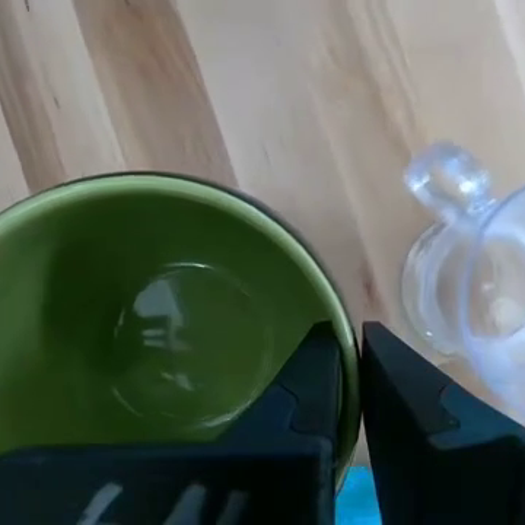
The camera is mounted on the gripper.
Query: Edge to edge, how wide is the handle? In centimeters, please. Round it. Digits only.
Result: 4
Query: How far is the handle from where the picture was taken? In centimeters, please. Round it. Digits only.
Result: 21
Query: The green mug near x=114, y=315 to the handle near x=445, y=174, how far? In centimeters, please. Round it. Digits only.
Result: 15
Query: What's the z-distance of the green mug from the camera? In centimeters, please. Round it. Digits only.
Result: 14
